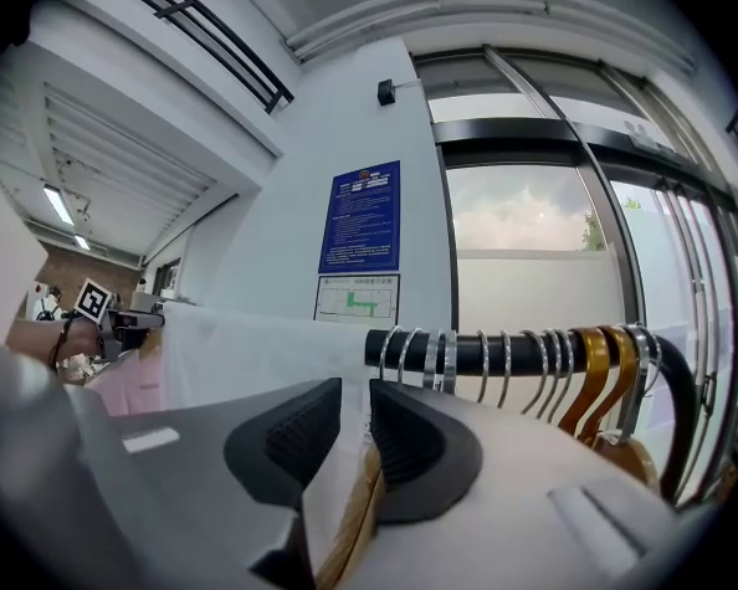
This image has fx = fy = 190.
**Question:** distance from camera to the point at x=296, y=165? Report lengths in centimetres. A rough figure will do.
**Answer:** 91 centimetres.

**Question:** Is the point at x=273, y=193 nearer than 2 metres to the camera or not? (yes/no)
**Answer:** Yes.

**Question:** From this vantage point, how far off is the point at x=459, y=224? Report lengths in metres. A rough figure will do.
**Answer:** 0.86 metres.

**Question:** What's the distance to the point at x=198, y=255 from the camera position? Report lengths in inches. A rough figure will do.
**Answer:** 50 inches.

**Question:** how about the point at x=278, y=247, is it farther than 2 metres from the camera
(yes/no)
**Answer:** No.

